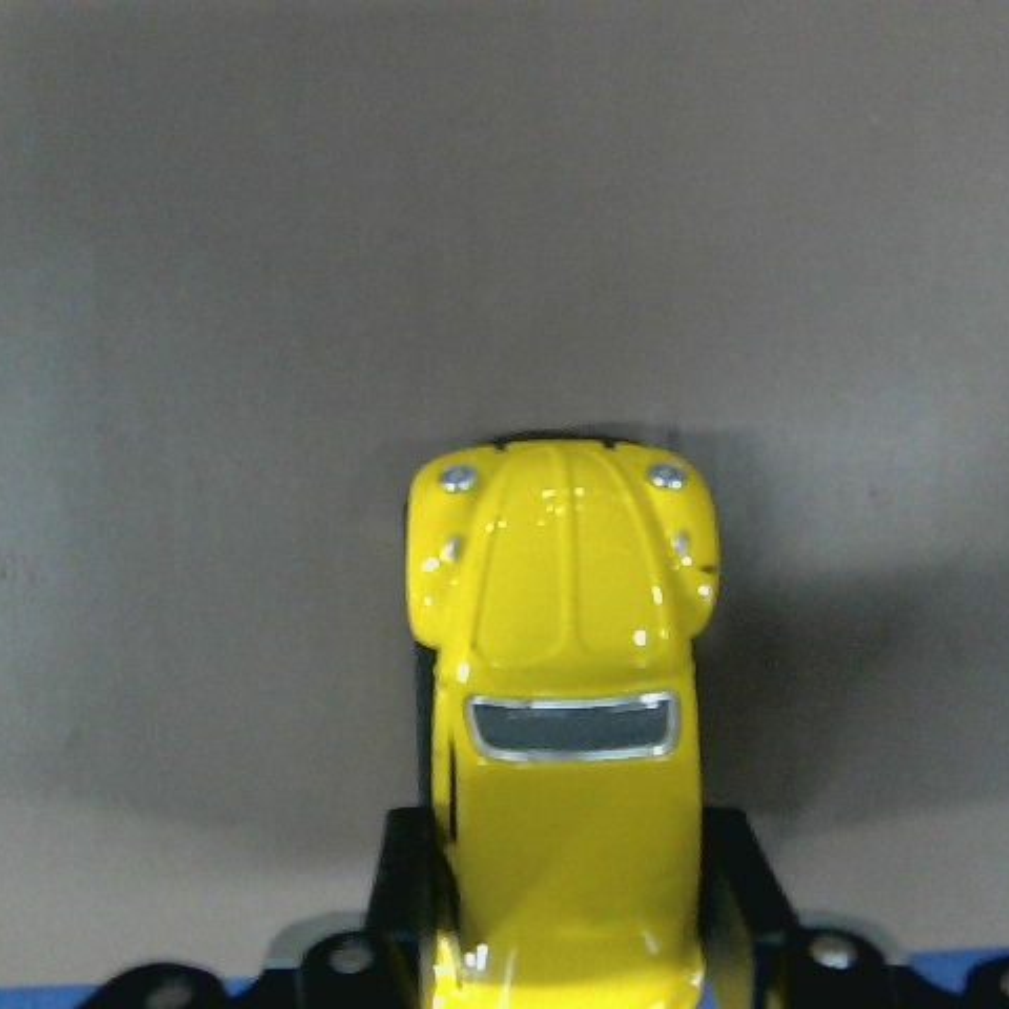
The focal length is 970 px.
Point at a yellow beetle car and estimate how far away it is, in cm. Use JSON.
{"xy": [562, 556], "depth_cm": 14.1}
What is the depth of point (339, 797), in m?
0.177
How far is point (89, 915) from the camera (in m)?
0.179
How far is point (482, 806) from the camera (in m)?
0.136
